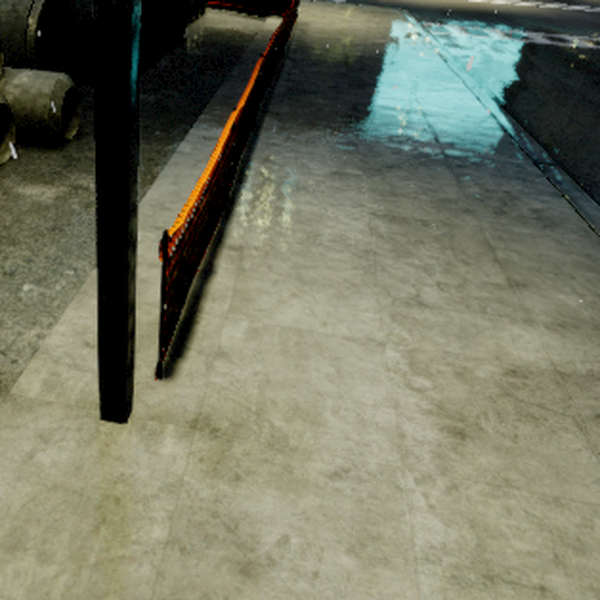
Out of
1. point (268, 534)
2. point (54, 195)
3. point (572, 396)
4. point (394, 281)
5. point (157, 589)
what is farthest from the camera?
point (54, 195)

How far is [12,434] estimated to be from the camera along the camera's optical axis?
140 inches

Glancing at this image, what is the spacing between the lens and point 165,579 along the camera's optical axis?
9.95 feet

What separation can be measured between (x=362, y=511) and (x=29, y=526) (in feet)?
5.83

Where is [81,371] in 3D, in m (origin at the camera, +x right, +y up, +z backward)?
(-1.52, -0.49, -4.11)

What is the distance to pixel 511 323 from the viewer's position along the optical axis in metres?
5.51

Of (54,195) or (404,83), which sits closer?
(54,195)

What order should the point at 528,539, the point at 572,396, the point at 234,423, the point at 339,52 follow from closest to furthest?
the point at 528,539, the point at 234,423, the point at 572,396, the point at 339,52

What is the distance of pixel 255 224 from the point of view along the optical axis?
21.1ft

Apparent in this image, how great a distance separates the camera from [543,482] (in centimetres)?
404

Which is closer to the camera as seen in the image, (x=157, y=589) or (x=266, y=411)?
(x=157, y=589)

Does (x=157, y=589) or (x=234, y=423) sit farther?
(x=234, y=423)

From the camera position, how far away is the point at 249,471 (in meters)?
3.68

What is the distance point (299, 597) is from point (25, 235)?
436cm

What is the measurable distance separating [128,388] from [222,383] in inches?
30.0

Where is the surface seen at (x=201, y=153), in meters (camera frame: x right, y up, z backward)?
(-1.35, 2.00, -8.05)

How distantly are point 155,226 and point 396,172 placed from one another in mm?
3661

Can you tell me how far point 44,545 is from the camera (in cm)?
304

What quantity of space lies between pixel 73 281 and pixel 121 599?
10.0 feet

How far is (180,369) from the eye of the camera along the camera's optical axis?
4309mm

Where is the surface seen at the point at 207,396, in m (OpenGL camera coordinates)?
(-0.64, -0.63, -4.13)

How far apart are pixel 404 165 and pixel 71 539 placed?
22.4ft

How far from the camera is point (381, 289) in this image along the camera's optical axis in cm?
567
